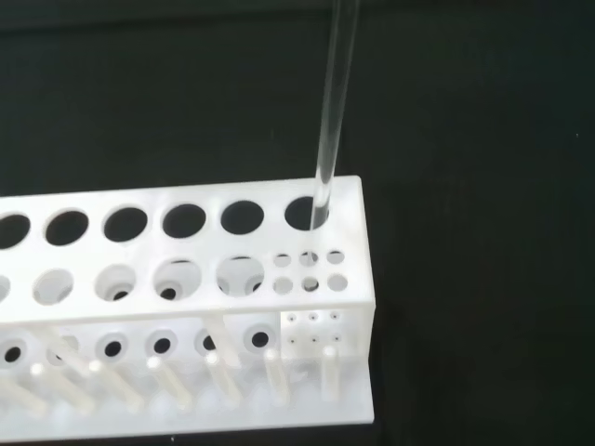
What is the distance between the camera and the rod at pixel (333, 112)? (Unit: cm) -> 21.5
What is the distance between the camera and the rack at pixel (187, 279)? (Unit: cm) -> 35.0
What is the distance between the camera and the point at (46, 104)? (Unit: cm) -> 44.2
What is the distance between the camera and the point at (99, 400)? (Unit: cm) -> 31.0
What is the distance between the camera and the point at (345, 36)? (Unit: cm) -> 18.7
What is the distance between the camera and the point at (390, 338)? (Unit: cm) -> 32.9
